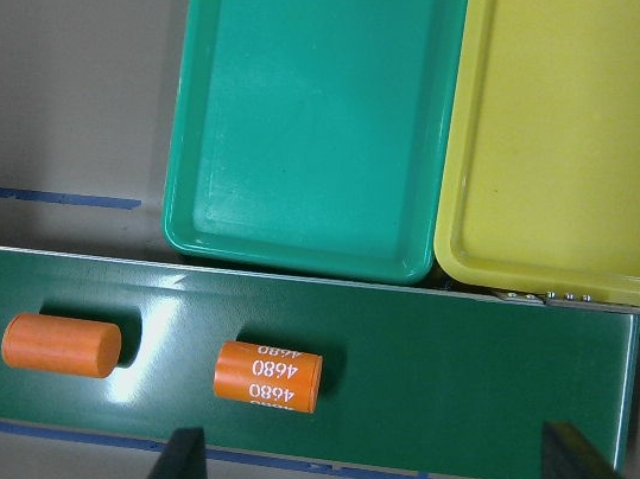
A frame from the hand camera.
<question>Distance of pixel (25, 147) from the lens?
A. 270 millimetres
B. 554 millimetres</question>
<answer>B</answer>
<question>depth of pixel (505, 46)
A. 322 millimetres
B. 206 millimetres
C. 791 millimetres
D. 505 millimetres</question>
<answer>D</answer>
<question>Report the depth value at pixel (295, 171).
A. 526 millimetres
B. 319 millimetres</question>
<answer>A</answer>
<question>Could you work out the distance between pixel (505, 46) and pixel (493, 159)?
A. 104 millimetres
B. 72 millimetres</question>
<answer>A</answer>
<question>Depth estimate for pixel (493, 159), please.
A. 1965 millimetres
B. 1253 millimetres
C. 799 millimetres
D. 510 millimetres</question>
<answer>D</answer>
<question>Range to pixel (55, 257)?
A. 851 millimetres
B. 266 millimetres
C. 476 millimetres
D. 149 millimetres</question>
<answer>C</answer>
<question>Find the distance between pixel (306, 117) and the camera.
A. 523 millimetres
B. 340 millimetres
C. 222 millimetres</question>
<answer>A</answer>
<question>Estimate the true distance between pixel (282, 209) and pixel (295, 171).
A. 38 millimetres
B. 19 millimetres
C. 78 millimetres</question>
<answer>A</answer>
